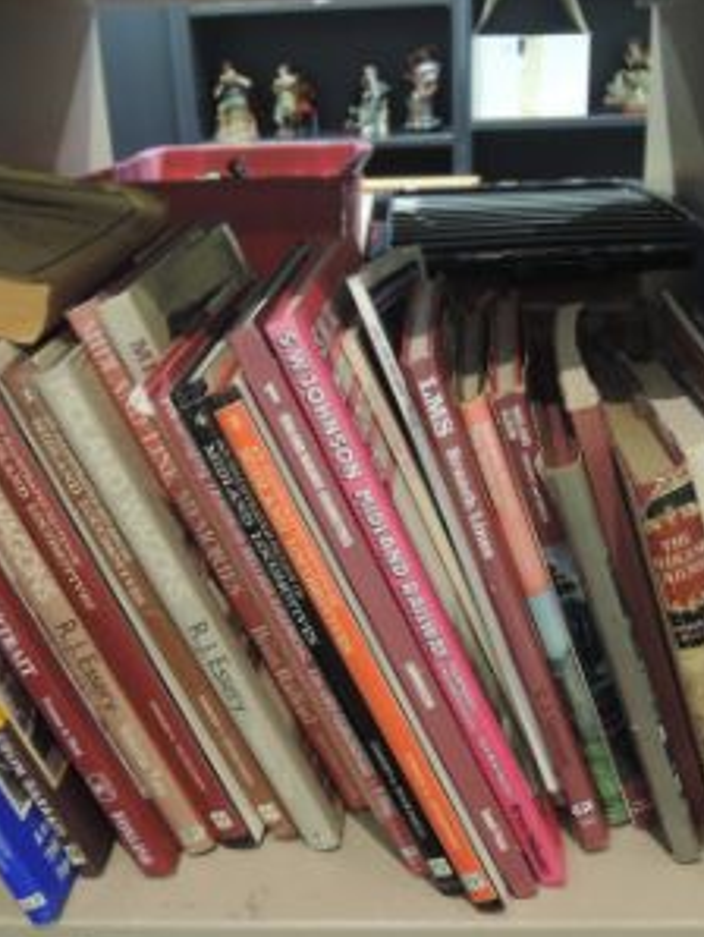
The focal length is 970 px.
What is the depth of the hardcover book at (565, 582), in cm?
51.6
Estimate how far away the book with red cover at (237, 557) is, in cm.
49.6
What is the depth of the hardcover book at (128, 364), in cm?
49.2
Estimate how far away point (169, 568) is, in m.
0.49
